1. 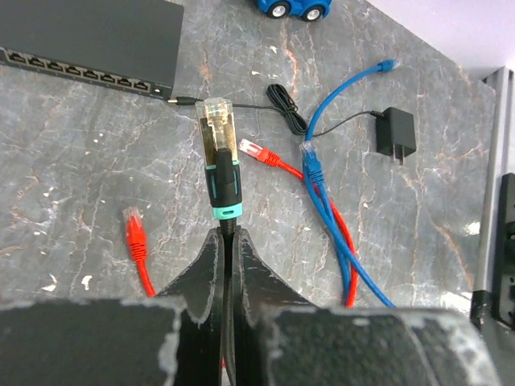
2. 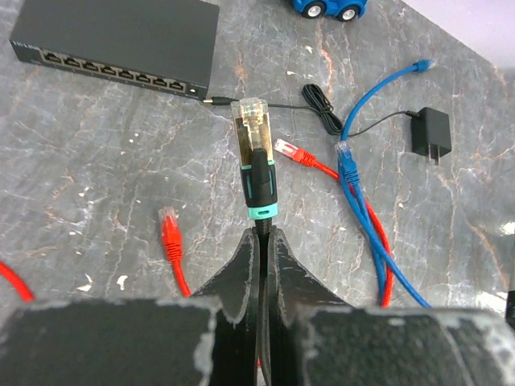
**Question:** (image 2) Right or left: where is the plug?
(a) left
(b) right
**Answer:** (b) right

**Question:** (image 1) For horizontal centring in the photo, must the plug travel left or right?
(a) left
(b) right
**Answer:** (a) left

